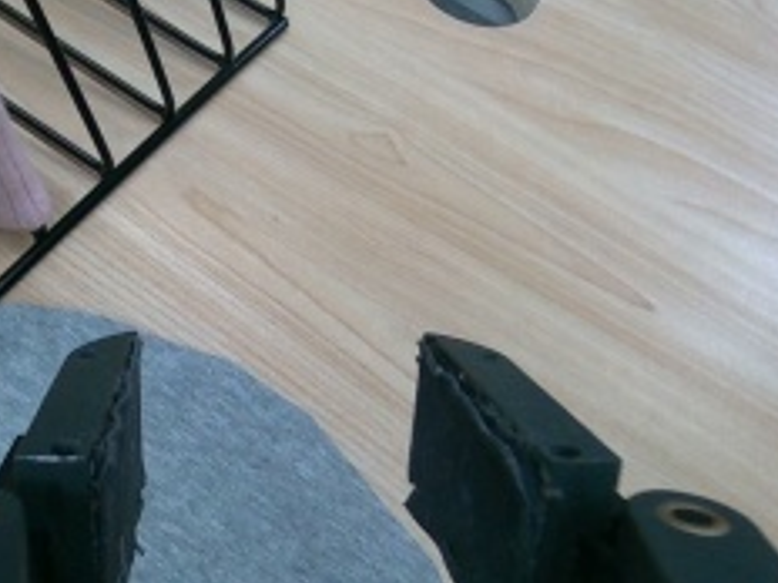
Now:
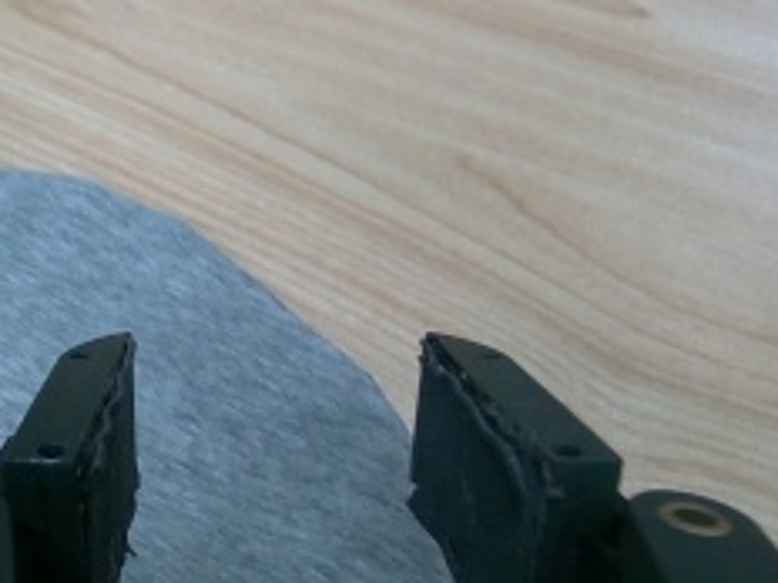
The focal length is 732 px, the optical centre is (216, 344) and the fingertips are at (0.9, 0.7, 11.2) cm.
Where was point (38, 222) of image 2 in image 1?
[199, 393]
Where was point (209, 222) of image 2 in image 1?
[321, 412]
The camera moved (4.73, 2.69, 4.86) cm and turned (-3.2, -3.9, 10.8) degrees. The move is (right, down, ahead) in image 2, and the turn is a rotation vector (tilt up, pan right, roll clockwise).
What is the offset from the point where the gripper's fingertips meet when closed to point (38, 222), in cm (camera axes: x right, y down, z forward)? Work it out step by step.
Match in image 1: (199, 393)
Lens distortion: small
Without the rotation = (199, 393) rotated by (3.2, 3.9, -10.8) degrees = (254, 350)
Shift in x = 254 - 38 = 216 px
Pixels from centre = 254 - 216 = 38 px
Depth = (focal length * move right - pixels from centre * move ahead) / shift = (732 * 4.73 - 38 * 4.86) / 216 = (3462.36 - 184.68) / 216 = 3277.68 / 216 = 15.2 cm
Right of the camera = (x - centre x) * depth / focal length = (38 - 216) * 15.2 / 732 = -3.7 cm
Down from the camera = (y - centre y) * depth / focal length = (222 - 344) * 15.2 / 732 = -2.5 cm
From the fingertips = (right, down, depth) - fingertips = (-3.7, -2.5, 15.2) - (0.9, 0.7, 11.2) = (-4.6, -3.2, 4.0) cm
If I closed now, would that point be between the fingertips? no
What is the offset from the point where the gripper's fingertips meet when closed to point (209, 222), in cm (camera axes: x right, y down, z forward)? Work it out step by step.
Match in image 1: (321, 412)
Lens distortion: small
Without the rotation = (321, 412) rotated by (3.2, 3.9, -10.8) degrees = (379, 346)
Shift in x = 379 - 209 = 170 px
Pixels from centre = 379 - 216 = 163 px
Depth = (focal length * move right - pixels from centre * move ahead) / shift = (732 * 4.73 - 163 * 4.86) / 170 = (3462.36 - 792.18) / 170 = 2670.18 / 170 = 15.7 cm
Right of the camera = (x - centre x) * depth / focal length = (209 - 216) * 15.7 / 732 = -0.2 cm
Down from the camera = (y - centre y) * depth / focal length = (222 - 344) * 15.7 / 732 = -2.6 cm
From the fingertips = (right, down, depth) - fingertips = (-0.2, -2.6, 15.7) - (0.9, 0.7, 11.2) = (-1.1, -3.3, 4.5) cm
If I closed now, would that point be between the fingertips? no
